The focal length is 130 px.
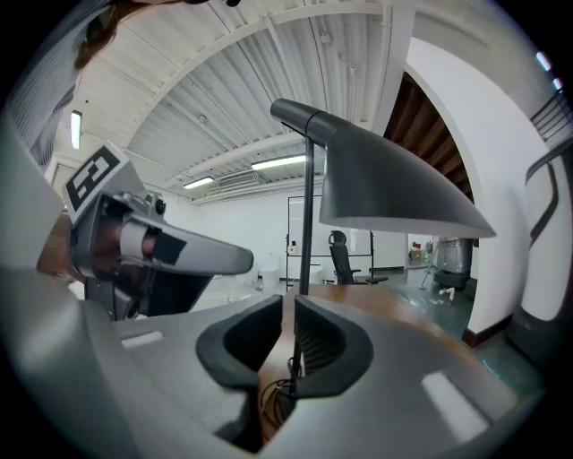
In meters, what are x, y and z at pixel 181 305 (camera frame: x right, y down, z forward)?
(-0.108, 0.078, 0.106)

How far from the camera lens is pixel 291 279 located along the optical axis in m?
3.43

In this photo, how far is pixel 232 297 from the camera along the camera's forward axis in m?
2.36

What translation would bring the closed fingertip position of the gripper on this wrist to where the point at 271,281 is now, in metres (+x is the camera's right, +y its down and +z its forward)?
(-0.369, 1.203, 2.976)

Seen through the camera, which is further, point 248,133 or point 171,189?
point 171,189

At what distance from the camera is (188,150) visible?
2266 mm

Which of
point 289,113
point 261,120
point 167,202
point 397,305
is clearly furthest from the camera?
point 167,202

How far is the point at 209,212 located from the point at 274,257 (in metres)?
2.94

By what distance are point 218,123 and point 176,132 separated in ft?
2.82

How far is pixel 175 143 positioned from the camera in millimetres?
1986

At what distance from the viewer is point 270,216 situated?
148.08 inches

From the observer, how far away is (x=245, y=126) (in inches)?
76.59

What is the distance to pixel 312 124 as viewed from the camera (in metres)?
0.14

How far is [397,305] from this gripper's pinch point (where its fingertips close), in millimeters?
641

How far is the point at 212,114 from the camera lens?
1558 millimetres

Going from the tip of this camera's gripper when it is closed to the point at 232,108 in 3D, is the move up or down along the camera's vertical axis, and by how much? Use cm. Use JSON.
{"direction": "up", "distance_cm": 186.2}

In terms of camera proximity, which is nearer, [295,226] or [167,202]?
[295,226]

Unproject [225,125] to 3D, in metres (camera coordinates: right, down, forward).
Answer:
(-1.056, -1.766, 1.831)

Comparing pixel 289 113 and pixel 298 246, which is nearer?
pixel 289 113

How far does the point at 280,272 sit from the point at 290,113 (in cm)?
363.3

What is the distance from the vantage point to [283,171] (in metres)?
3.50

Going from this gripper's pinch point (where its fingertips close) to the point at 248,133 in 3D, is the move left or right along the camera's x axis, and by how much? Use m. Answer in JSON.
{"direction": "left", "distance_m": 0.704}

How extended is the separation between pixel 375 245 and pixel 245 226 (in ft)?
11.80

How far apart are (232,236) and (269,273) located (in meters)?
1.80

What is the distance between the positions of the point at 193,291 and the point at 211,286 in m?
3.46

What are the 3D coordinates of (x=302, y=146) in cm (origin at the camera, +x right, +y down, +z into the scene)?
(29.6, -167.5, 247.5)

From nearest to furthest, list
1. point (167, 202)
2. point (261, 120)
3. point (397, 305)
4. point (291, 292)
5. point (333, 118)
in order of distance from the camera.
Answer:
point (333, 118), point (397, 305), point (291, 292), point (261, 120), point (167, 202)
